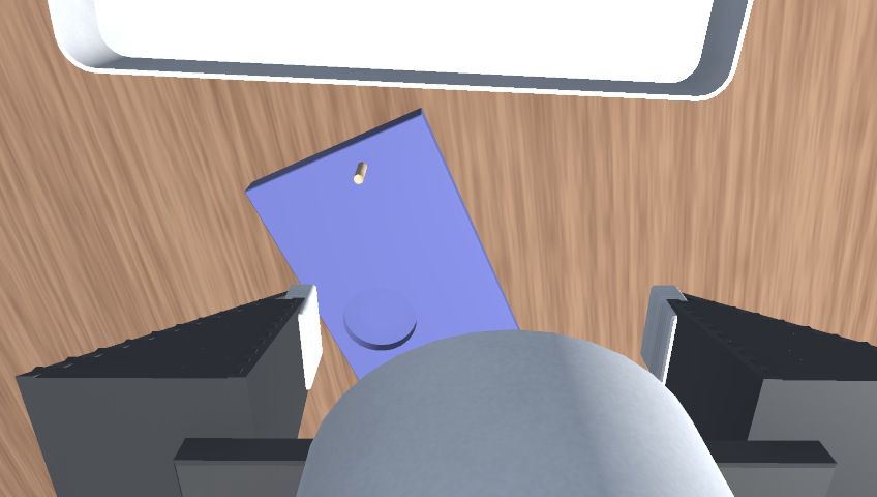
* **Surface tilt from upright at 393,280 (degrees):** 90
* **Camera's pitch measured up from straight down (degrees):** 25
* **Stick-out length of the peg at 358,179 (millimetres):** 20
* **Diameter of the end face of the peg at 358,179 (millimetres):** 5
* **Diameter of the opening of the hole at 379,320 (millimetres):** 41
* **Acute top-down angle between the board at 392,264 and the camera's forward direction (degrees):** 21
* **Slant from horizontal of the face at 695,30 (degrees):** 0
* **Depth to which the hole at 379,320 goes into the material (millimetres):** 6
